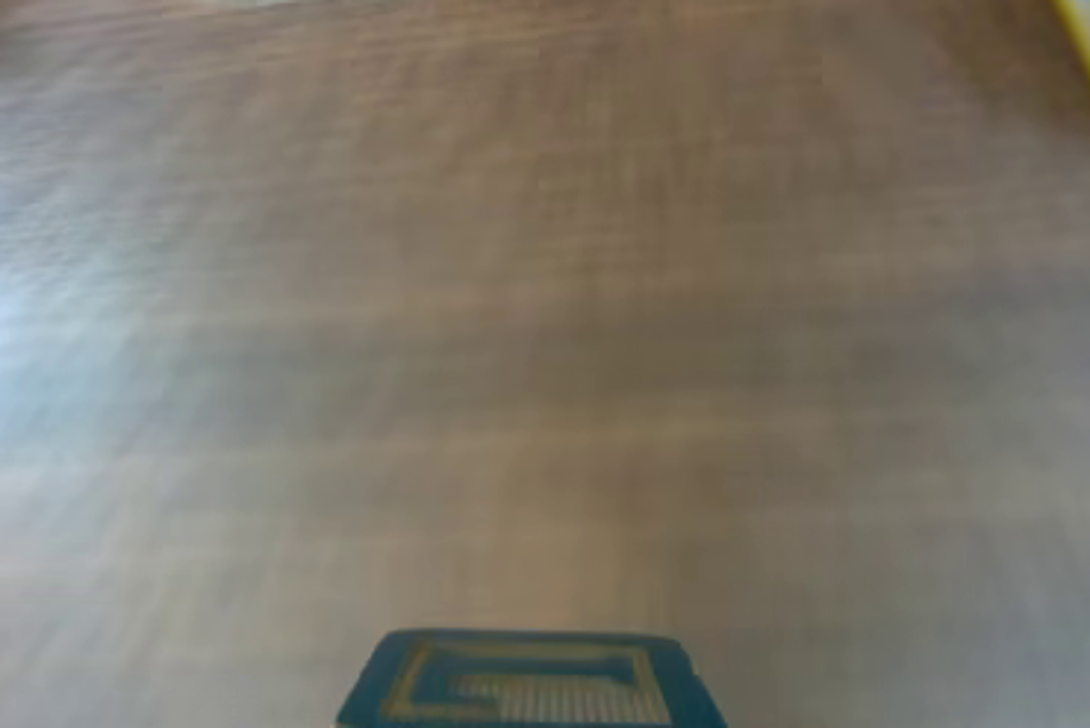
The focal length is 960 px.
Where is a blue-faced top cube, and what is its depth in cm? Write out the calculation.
Position in the image: (490, 685)
Edge pixels: (361, 680), (706, 690)
Size in the image = √((706 - 361)² + (690 - 680)²) = 345 px
True size ≈ 2.9 cm
Distance = focal length · true size / size in the image = 960 · 2.9 / 345 = 8.1 cm
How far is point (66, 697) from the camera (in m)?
0.147
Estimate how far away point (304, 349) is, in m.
0.134
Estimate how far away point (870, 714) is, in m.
0.142
